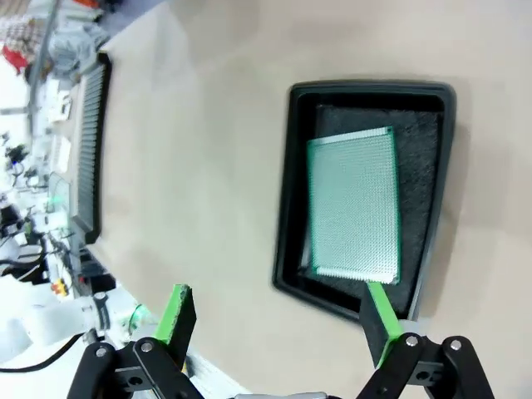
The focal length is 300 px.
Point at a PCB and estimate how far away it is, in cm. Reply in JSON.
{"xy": [355, 204], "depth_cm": 23.8}
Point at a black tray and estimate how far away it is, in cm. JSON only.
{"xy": [286, 208], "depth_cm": 26.0}
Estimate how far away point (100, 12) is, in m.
2.917
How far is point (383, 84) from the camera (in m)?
0.194
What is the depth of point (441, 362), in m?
0.079
